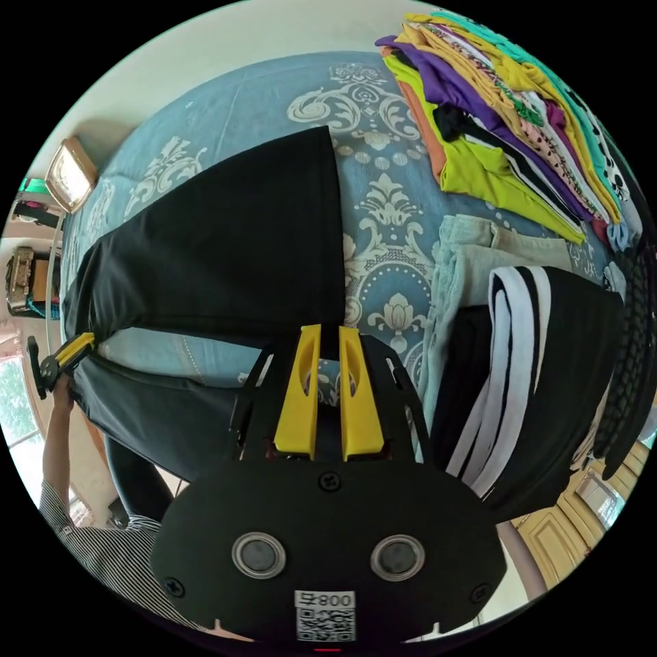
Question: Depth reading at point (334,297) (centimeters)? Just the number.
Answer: 17.3

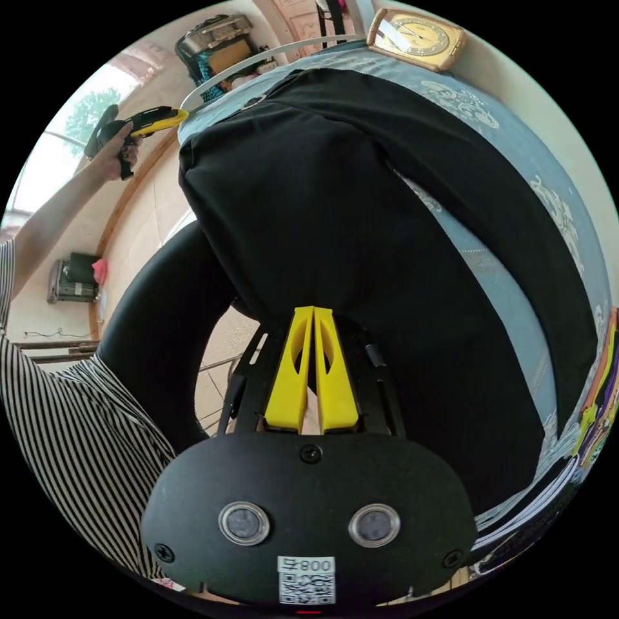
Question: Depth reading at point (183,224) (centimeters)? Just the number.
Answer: 98.6

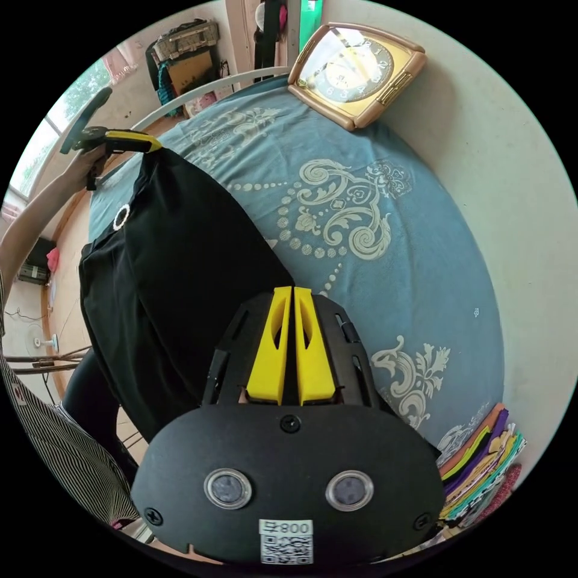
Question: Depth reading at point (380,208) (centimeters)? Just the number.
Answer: 26.3

